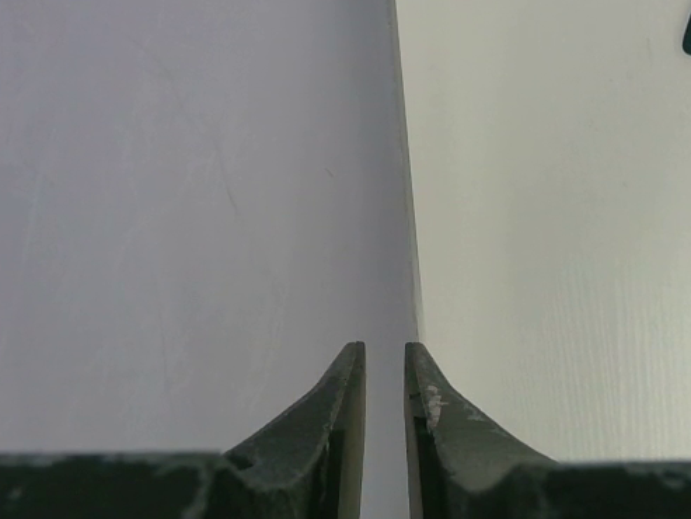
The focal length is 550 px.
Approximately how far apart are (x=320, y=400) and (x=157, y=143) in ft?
1.13

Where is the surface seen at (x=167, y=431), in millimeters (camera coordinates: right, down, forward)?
(-125, 121, 390)

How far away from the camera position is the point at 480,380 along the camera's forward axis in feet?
1.41

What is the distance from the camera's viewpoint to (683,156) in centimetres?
30.6

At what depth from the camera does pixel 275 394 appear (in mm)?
446

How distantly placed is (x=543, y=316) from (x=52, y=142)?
0.34 metres

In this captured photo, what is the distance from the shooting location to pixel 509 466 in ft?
0.22

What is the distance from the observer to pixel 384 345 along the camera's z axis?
521mm

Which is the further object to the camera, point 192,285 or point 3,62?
point 192,285

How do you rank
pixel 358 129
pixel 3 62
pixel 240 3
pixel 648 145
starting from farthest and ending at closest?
pixel 358 129
pixel 240 3
pixel 3 62
pixel 648 145

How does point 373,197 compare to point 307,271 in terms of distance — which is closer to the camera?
point 307,271

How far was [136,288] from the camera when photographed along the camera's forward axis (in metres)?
0.39

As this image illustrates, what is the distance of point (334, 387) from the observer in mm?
107

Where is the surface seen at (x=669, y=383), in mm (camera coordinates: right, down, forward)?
(199, 76, 316)

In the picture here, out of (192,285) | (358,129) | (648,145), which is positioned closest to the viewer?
(648,145)

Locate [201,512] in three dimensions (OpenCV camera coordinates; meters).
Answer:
(-0.008, 0.015, 0.032)

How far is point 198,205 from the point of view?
0.42m

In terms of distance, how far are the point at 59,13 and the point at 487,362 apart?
14.99 inches

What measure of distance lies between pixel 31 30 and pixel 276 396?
0.30 metres

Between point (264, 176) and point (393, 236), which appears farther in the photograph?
point (393, 236)

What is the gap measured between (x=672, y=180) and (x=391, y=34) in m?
0.31

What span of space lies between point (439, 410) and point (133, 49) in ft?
1.26

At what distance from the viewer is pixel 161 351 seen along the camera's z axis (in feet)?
1.29
